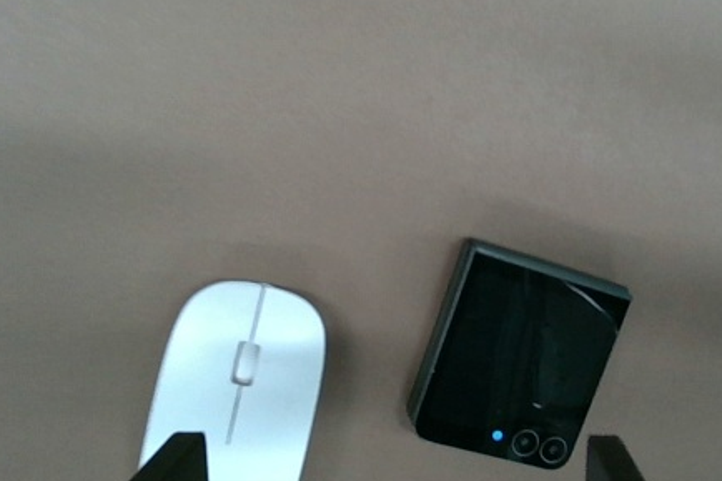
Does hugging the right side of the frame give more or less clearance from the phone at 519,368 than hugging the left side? Less
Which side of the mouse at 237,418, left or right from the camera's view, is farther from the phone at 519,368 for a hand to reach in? Left
